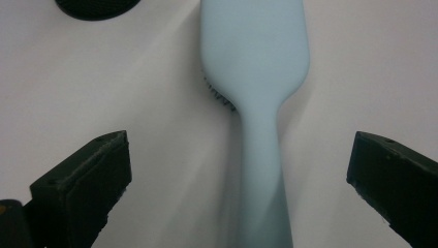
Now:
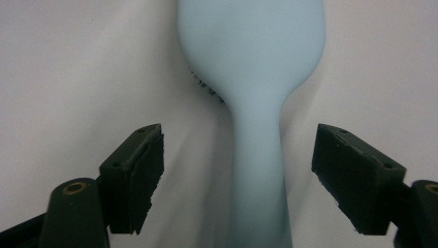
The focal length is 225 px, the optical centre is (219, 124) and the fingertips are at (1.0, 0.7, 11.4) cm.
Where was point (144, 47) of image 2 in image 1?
[171, 67]
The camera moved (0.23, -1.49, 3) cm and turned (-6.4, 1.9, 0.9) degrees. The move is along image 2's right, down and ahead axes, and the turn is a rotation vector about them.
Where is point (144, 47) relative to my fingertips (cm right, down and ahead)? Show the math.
In image 1: (171, 67)
Lens distortion: small
Without the rotation = (171, 67) rotated by (6.4, -1.9, -0.9) degrees = (160, 40)
Disparity in x = 160 - 144 = 16 px
Pixels from centre = 160 - 219 = -59 px
Depth = (focal length * move right - pixels from centre * move ahead) / disparity = (225 * 0.23 - (-59) * 3) / 16 = (51.75 - (-177)) / 16 = 228.75 / 16 = 14.3 cm
Right of the camera = (x - centre x) * depth / focal length = (144 - 219) * 14.3 / 225 = -4.8 cm
Down from the camera = (y - centre y) * depth / focal length = (47 - 124) * 14.3 / 225 = -4.9 cm
From the fingertips = (right, down, depth) - fingertips = (-4.8, -4.9, 14.3) - (1.0, 0.7, 11.4) = (-5.8, -5.6, 2.9) cm
Between the fingers? no
